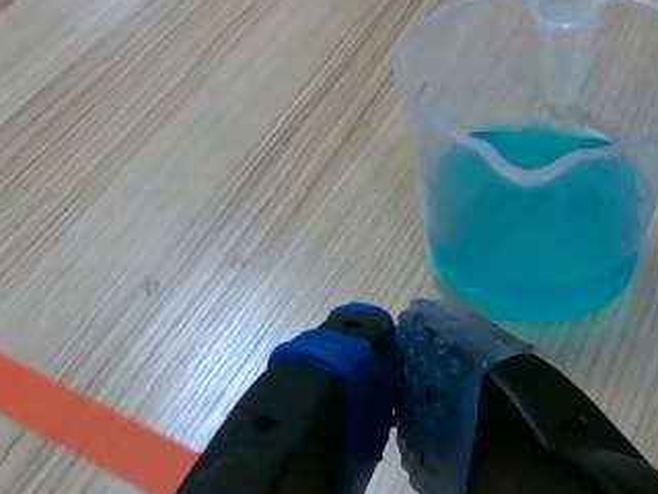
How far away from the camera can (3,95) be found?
1.354 ft

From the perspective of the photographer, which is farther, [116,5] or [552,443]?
[116,5]

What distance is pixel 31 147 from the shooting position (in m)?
0.383

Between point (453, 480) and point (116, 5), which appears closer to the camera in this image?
point (453, 480)

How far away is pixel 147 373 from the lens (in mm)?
291

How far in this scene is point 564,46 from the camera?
0.937 ft

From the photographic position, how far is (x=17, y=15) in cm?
46.1

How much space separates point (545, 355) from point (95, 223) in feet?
0.631

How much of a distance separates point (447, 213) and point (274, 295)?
0.270ft

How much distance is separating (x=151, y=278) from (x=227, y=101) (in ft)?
0.358

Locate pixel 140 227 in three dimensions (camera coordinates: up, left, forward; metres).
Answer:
(0.008, 0.079, 0.341)

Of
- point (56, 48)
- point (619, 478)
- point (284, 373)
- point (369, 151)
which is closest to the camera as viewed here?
point (619, 478)

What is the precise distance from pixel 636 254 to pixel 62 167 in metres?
0.249

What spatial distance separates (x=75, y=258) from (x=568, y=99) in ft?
0.667

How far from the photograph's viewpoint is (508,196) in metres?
0.234

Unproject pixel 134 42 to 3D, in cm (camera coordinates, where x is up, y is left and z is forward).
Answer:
(10.7, 10.1, 43.1)

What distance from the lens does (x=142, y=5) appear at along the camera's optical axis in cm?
45.4

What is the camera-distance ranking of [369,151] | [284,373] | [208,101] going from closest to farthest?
[284,373] → [369,151] → [208,101]

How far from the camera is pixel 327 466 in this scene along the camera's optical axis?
3.51 inches

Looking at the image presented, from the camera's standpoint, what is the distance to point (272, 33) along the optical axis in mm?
424

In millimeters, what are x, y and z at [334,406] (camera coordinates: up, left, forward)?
(-18, -1, 90)

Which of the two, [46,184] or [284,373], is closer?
[284,373]

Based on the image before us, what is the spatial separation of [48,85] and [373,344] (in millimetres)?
360
